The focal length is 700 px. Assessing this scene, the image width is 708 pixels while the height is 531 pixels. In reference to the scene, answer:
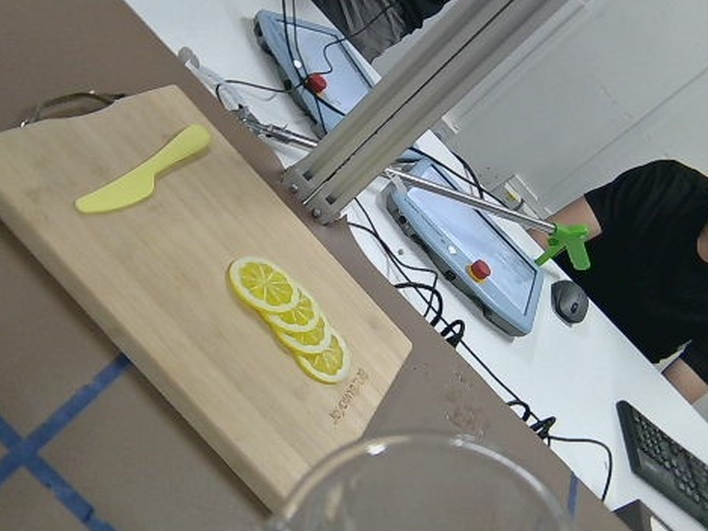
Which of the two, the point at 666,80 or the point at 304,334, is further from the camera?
the point at 666,80

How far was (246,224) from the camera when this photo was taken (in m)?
0.589

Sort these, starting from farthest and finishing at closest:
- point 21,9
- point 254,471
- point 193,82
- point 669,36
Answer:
point 669,36 > point 193,82 > point 21,9 > point 254,471

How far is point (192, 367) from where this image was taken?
1.524 ft

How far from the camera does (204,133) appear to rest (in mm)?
611

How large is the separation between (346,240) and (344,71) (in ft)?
1.796

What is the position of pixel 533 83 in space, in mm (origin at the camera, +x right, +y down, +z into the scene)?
(635, -644, 2445)

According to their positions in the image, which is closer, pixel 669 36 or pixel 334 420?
pixel 334 420

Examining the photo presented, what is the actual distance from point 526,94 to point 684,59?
517 millimetres

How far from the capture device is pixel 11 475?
0.366 meters

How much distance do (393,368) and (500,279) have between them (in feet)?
1.704

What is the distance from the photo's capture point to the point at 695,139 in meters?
2.335

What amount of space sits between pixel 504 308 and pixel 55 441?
2.495 feet

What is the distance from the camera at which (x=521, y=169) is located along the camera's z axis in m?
2.579

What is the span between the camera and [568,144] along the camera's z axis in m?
2.487

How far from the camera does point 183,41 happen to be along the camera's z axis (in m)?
0.933

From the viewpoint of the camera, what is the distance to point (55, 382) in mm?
412

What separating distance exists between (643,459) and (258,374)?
0.807 meters

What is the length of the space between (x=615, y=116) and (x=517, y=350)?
162.8cm

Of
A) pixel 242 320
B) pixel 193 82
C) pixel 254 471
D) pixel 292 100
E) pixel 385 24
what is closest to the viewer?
pixel 254 471

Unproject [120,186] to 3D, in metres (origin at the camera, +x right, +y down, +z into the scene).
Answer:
(-0.171, -0.058, 0.509)

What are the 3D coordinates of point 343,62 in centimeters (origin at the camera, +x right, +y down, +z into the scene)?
(-1.8, -34.6, 117.5)

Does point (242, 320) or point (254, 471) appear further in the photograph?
point (242, 320)
